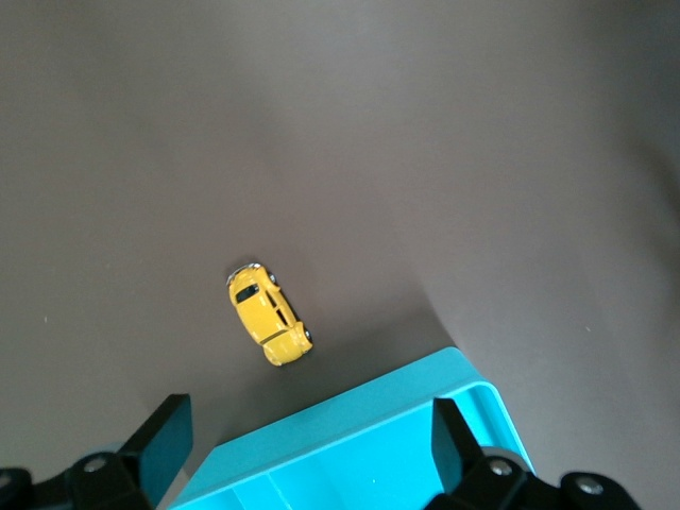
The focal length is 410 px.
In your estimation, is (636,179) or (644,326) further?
(644,326)

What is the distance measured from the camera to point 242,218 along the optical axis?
0.410 meters

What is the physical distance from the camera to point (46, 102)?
1.301ft

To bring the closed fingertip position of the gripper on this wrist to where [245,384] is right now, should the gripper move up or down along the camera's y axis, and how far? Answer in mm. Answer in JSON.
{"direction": "down", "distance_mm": 78}

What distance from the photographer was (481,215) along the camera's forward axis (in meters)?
0.401

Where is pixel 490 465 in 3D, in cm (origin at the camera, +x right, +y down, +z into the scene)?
(3.8, 5.3, 10.4)

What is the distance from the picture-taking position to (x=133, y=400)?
0.450 metres

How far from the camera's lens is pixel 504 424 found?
0.374 meters

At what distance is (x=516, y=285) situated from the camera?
41.2 centimetres

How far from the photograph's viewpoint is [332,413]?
1.266ft

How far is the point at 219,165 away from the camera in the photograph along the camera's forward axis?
0.401 meters

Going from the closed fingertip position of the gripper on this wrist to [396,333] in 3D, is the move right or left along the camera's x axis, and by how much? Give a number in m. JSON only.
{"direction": "right", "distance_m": 0.067}

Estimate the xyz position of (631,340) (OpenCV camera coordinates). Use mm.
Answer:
(296, 86, 417)

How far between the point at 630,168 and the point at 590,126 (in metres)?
0.057

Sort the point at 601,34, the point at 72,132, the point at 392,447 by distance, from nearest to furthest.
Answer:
the point at 601,34, the point at 72,132, the point at 392,447

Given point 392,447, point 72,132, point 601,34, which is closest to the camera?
point 601,34

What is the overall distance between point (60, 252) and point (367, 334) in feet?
1.082

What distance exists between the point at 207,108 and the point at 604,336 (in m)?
0.456

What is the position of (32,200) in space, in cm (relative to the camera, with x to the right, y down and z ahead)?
(-31.6, -5.7, 41.4)

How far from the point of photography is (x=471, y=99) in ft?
1.253

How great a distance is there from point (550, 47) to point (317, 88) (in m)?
0.217

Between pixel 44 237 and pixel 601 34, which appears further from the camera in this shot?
pixel 44 237

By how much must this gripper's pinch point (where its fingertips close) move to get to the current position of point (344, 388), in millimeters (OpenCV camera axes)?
(13, 81, 276)

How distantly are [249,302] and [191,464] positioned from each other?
22.1 cm

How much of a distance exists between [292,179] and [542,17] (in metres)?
0.271

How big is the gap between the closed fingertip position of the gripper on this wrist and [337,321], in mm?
263
